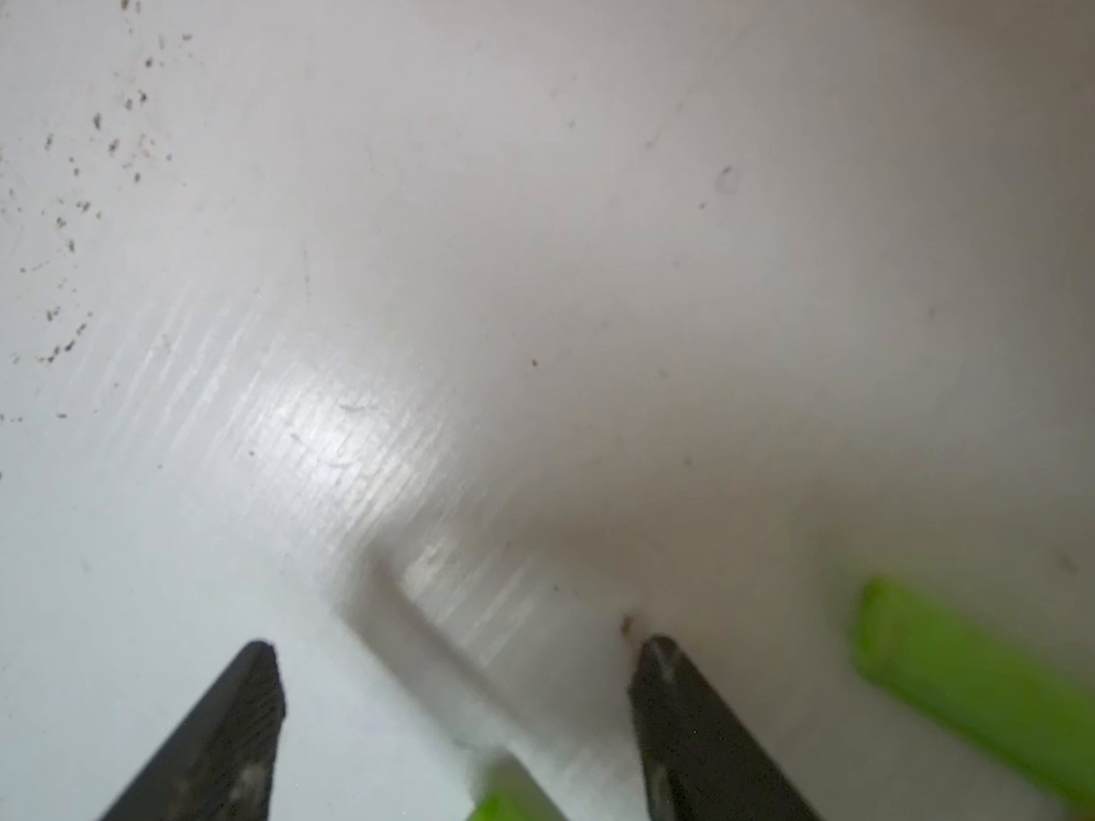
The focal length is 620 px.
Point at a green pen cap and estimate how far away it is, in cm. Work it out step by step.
Pixel: (1034, 724)
Edge pixels: (1016, 773), (1068, 679)
Span in pixels = sqrt((1068 - 1016)**2 + (773 - 679)**2) = 107 px
Real span ~ 1.3 cm
Distance = focal length * real span / span in pixels = 620 * 1.3 / 107 = 7.5 cm
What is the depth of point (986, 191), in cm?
8.0
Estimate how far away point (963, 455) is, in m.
0.083
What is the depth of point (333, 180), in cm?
10.4
